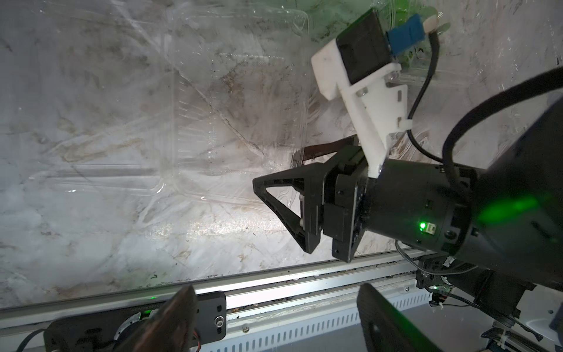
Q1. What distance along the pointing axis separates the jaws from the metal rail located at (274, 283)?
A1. approx. 155 millimetres

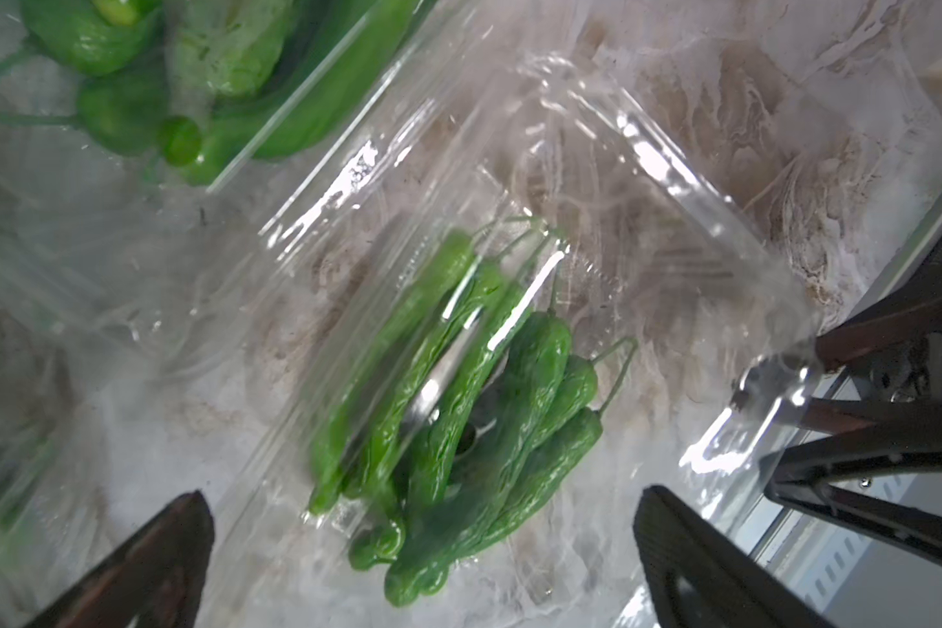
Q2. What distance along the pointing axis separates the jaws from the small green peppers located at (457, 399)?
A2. approx. 53 millimetres

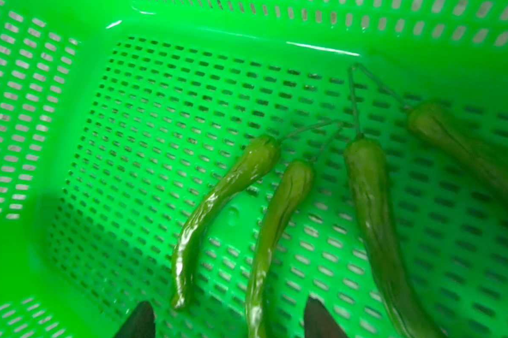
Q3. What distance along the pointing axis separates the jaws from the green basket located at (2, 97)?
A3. approx. 123 millimetres

